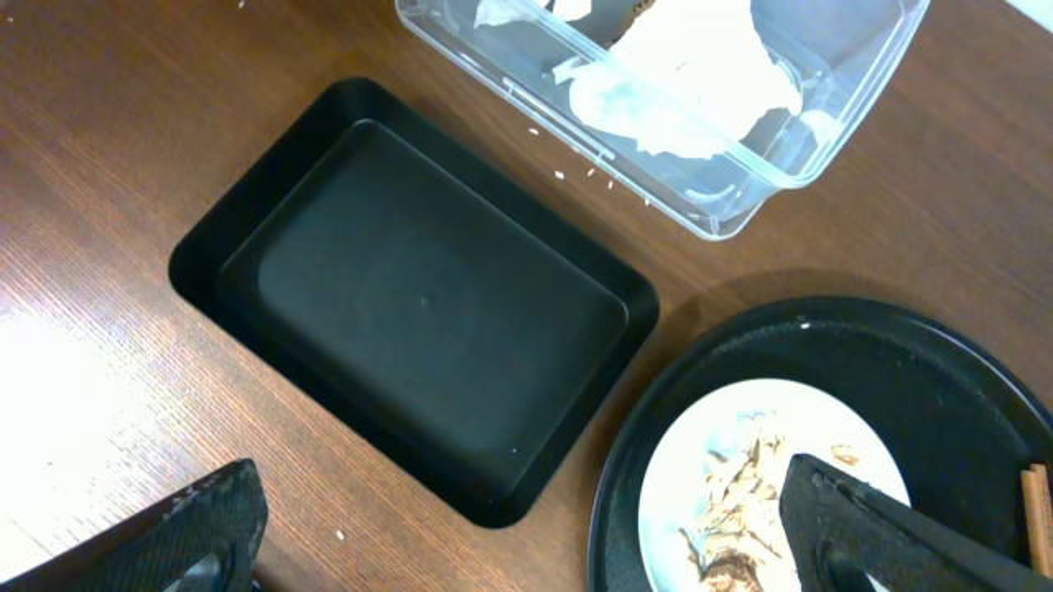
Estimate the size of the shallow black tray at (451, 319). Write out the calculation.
True size: about 27.8 cm
Edge pixels: (251, 170), (587, 421)
Apparent size = sqrt((587 - 251)^2 + (421 - 170)^2) = 419 px
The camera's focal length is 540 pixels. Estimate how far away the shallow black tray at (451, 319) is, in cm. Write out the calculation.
Depth = focal length * true size / apparent size = 540 * 27.8 / 419 = 35.8 cm
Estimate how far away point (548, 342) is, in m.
0.376
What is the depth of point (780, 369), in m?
0.385
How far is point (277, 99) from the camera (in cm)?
40.0
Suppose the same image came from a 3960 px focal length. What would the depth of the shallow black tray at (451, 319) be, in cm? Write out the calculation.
Depth = focal length * true size / apparent size = 3960 * 27.8 / 419 = 262.7 cm
